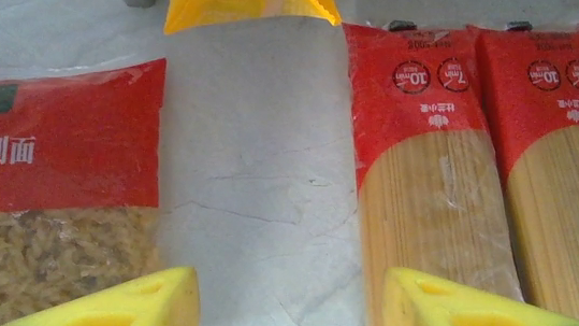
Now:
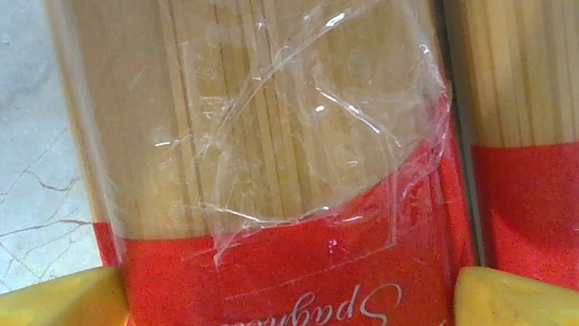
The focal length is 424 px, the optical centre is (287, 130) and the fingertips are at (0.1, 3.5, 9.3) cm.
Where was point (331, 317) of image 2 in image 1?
out of view
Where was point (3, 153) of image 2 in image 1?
[328, 314]
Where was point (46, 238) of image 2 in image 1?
out of view
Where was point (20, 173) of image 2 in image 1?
[334, 325]
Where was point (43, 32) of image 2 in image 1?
[350, 263]
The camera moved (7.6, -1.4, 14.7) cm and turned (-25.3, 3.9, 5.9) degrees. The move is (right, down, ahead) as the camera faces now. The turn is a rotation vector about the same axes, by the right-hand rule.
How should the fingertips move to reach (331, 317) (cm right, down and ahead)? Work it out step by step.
In image 1: out of view, so can't triangulate
Depth by eye ≈ 7.9 cm
Right of the camera = (x - centre x) · depth / focal length = (331 - 287) · 7.9 / 424 = 0.8 cm
Down from the camera = (y - centre y) · depth / focal length = (317 - 130) · 7.9 / 424 = 3.5 cm
From the fingertips = (right, down, depth) - fingertips = (0.8, 3.5, 7.9) - (0.1, 3.5, 9.3) = (0.7, 0.0, -1.4) cm
Between the fingers? yes
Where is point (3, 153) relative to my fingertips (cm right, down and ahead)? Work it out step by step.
In image 1: (328, 314)
Lens distortion: small
Without the rotation = (328, 314) rotated by (25.3, -3.9, -5.9) degrees = (304, 113)
Parallax in x = 304 - 3 = 301 px
Pixels from centre = 304 - 287 = 17 px
Depth = (focal length · move right - pixels from centre · move ahead) / parallax = (424 · 7.6 - 17 · 14.7) / 301 = (3222.4 - 249.9) / 301 = 2972.5 / 301 = 9.9 cm
Right of the camera = (x - centre x) · depth / focal length = (3 - 287) · 9.9 / 424 = -6.6 cm
Down from the camera = (y - centre y) · depth / focal length = (153 - 130) · 9.9 / 424 = 0.5 cm
From the fingertips = (right, down, depth) - fingertips = (-6.6, 0.5, 9.9) - (0.1, 3.5, 9.3) = (-6.7, -3.0, 0.6) cm
Between the fingers? no
